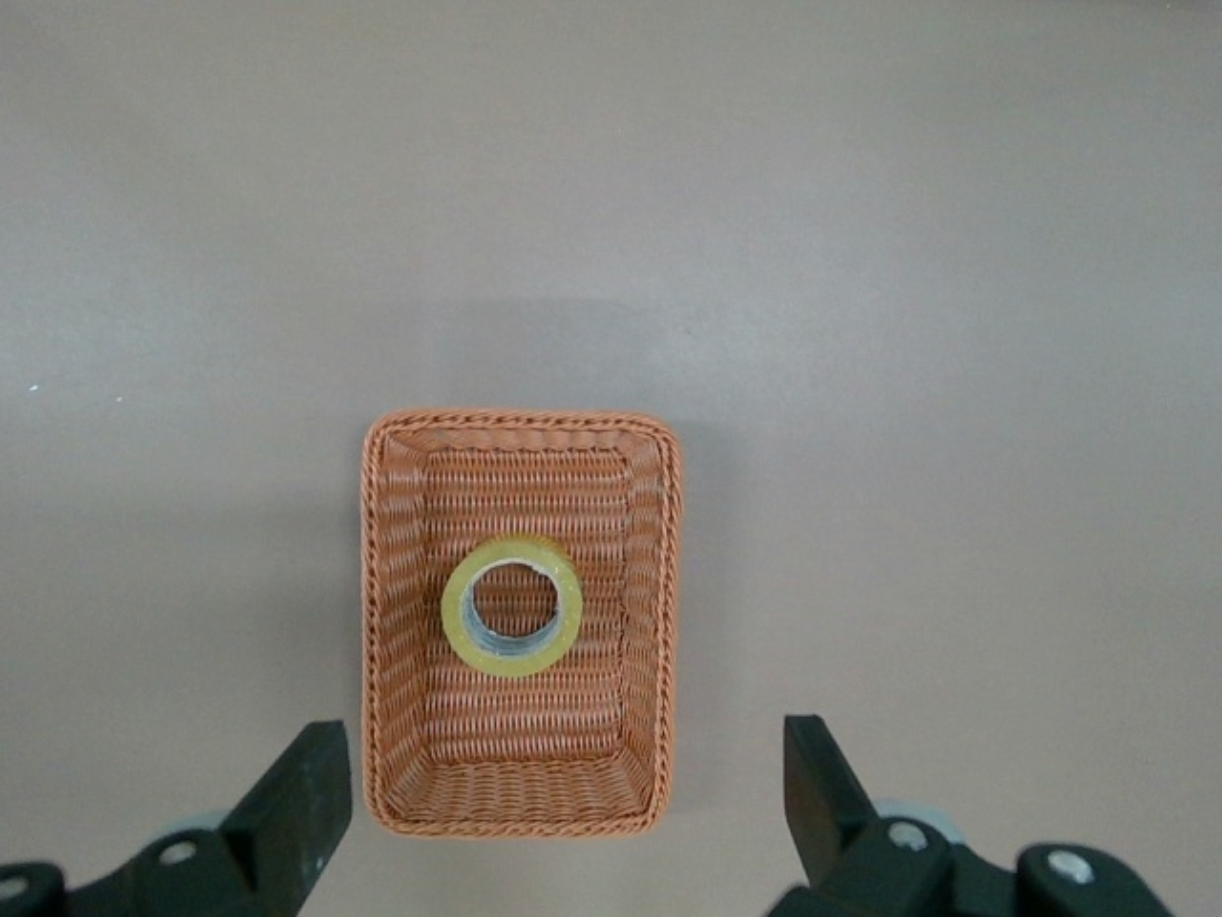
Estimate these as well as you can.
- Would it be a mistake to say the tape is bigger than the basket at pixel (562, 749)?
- yes
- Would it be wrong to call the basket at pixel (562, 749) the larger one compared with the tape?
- no
